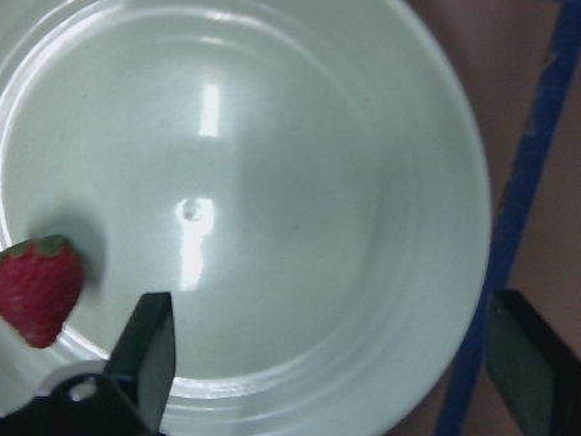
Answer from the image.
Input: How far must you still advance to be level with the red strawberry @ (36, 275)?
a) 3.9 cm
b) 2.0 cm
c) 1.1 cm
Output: a) 3.9 cm
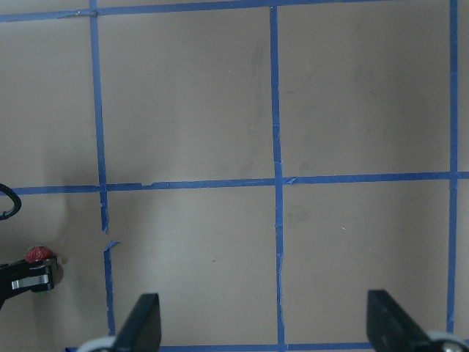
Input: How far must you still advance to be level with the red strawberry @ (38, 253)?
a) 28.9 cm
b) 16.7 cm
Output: a) 28.9 cm
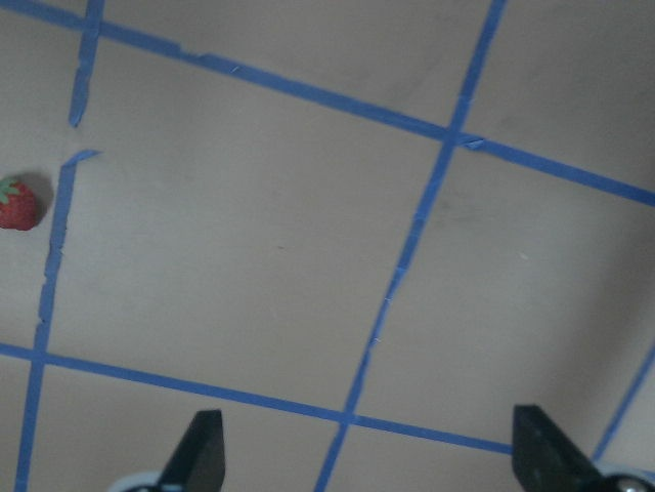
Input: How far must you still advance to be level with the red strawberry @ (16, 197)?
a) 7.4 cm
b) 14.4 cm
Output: b) 14.4 cm
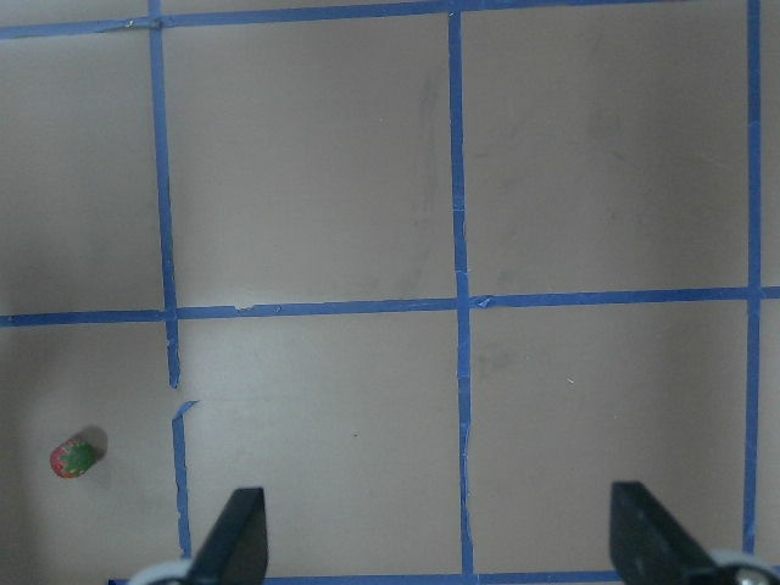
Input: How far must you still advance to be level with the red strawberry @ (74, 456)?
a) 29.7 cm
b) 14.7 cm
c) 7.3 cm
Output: a) 29.7 cm
